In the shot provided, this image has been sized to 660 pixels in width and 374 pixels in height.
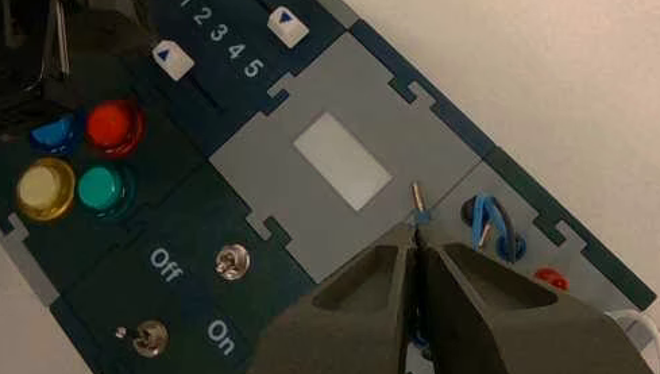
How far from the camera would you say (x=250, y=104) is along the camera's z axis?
0.300 metres

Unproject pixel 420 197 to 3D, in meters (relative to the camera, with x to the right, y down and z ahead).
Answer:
(0.044, 0.005, 0.276)

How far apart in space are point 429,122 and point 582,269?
99 mm

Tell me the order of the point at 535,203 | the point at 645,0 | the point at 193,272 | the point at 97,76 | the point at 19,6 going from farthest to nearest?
the point at 645,0, the point at 97,76, the point at 193,272, the point at 535,203, the point at 19,6

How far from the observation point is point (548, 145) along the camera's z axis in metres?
0.351

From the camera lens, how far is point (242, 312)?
0.926 feet

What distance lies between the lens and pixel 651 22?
13.76 inches

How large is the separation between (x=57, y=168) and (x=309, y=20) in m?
0.153

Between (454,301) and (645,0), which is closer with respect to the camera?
(454,301)

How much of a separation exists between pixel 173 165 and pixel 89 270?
67mm

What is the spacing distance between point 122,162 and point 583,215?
26.6 centimetres

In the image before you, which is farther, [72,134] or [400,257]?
[72,134]

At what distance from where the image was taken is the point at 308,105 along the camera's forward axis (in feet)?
0.965

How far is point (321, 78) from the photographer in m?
0.295

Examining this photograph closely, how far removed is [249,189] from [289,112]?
44 millimetres

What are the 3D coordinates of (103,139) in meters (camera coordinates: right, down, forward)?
(-0.115, -0.025, 0.303)

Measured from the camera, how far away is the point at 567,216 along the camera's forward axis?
260 millimetres

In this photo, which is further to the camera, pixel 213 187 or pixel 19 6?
pixel 213 187

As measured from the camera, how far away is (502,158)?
27.1 centimetres

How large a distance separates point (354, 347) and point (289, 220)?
0.209m

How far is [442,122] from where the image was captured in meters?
0.281

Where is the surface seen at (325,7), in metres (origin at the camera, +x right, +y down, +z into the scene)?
(-0.002, -0.096, 0.303)

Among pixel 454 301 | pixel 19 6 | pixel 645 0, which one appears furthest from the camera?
pixel 645 0
